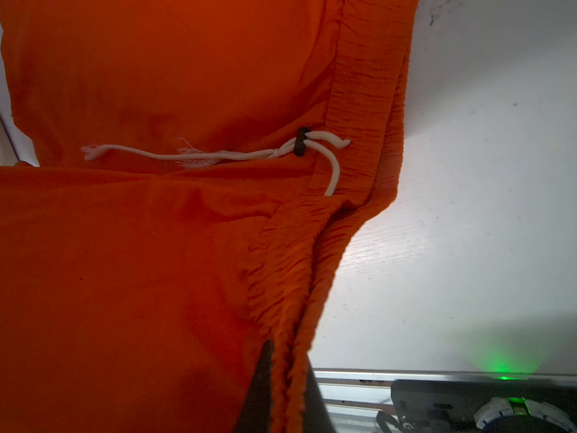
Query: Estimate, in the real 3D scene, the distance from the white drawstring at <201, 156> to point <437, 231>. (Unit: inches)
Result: approximately 8.6 in
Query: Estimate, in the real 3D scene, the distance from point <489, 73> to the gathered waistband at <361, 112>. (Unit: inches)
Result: approximately 3.2 in
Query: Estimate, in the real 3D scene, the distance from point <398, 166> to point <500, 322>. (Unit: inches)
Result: approximately 5.9 in
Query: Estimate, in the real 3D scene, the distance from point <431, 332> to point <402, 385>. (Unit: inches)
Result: approximately 2.4 in
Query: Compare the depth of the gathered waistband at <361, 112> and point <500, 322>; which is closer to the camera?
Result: the gathered waistband at <361, 112>
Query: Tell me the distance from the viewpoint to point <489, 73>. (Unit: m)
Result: approximately 0.158 m
